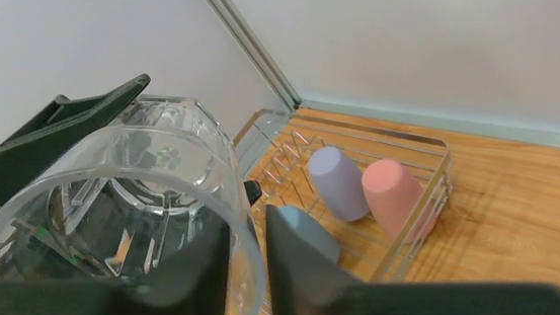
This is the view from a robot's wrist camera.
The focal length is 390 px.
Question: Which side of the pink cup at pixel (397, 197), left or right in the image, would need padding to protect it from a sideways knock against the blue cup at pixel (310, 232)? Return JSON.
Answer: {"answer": "left"}

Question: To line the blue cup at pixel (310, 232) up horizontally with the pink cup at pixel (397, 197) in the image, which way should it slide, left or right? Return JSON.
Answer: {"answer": "right"}

